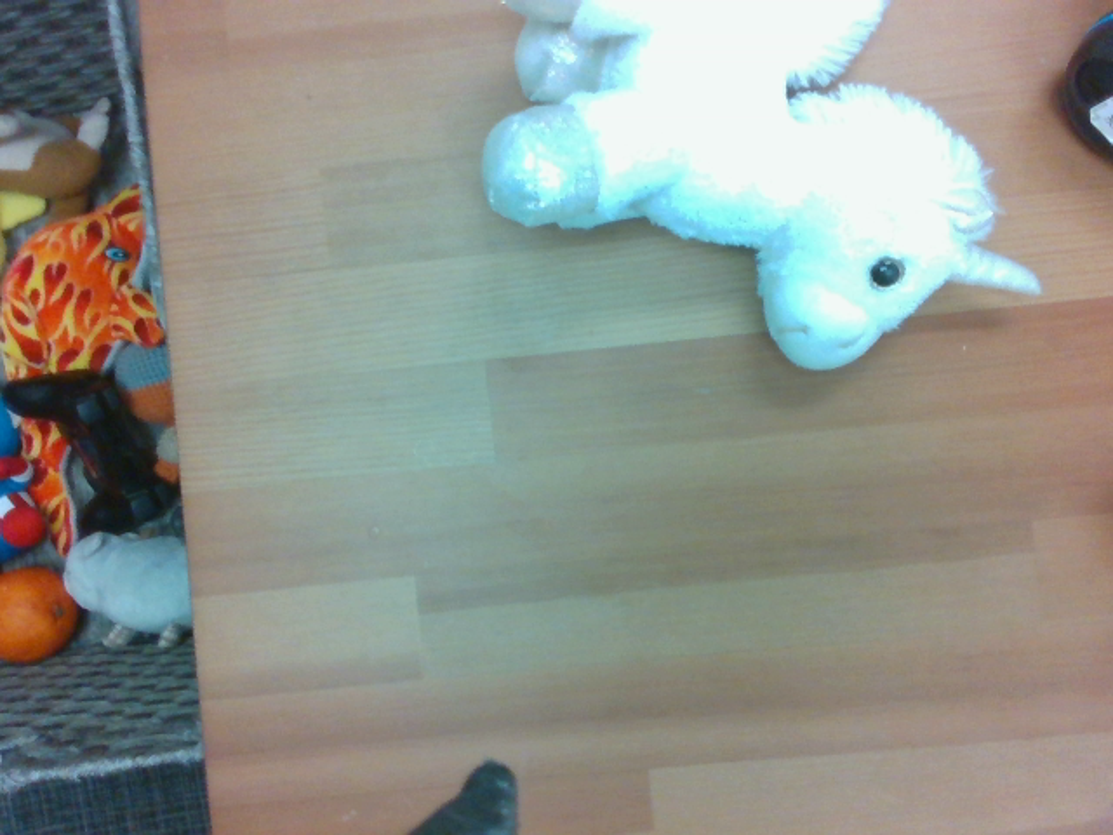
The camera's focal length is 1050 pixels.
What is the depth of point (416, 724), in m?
0.447
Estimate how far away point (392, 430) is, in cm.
45.2
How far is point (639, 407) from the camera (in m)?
0.449
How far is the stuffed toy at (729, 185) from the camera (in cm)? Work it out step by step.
Real size ~ 18.9 cm
Edges: (484, 185), (986, 185)
Size in pixels = 986 - 484 = 502 px
Distance from the camera = focal length * real size / size in pixels = 1050 * 18.9 / 502 = 39.5 cm
